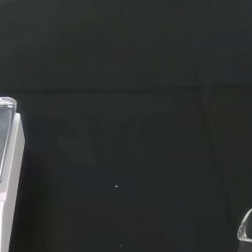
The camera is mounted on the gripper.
Of the surface at <239, 0> and the surface at <168, 214>, the one nearer the lens is the surface at <168, 214>.
Of the surface at <226, 167> and the surface at <82, 21>, the one nearer the lens is the surface at <226, 167>.
Of the surface at <133, 178> and the surface at <118, 34>, the one nearer the lens is the surface at <133, 178>.
The 3D distance between the surface at <239, 0> and the surface at <133, 178> comes to 51.3 cm.
The distance of the surface at <82, 21> from the surface at <226, 167> is about 41.9 cm.
The camera's distance to the surface at <219, 226> comes out to 61.5 cm.
